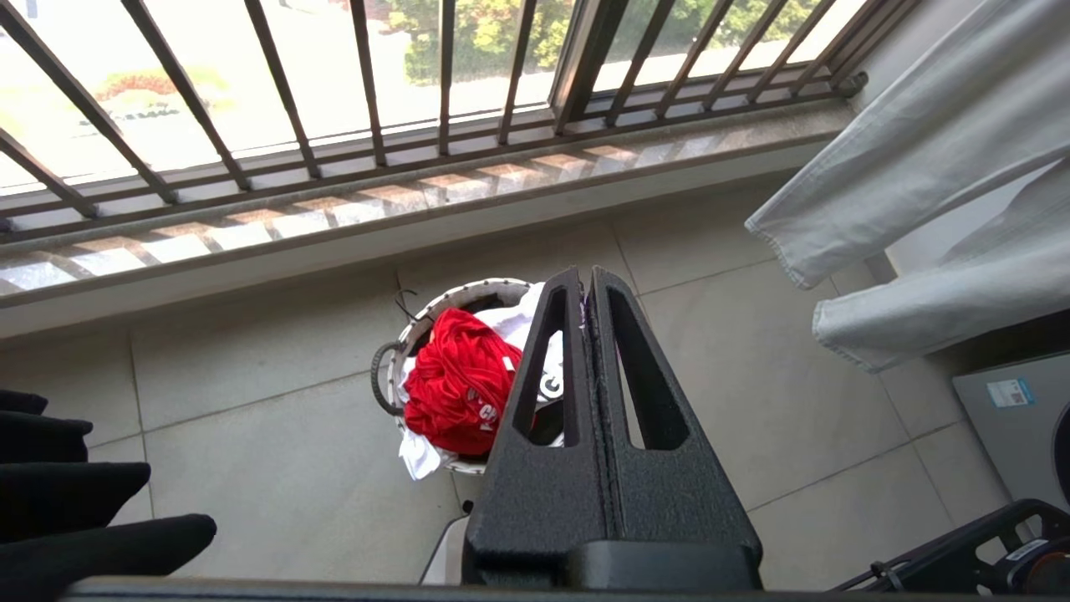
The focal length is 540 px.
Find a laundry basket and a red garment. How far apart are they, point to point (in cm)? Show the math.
Laundry basket: at (506, 287), depth ≈ 108.5 cm
Red garment: at (458, 383), depth ≈ 91.0 cm
Offset in the image plane ≈ 18.3 cm
Depth offset = 108.5 − 91.0 = 17.5 cm
Straight-line distance = √(offset in the image plane² + depth offset²) = √(18.3² + 17.5²) = 25.3 cm
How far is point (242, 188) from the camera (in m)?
1.049
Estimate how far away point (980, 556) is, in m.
0.487
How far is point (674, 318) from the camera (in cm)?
152.2
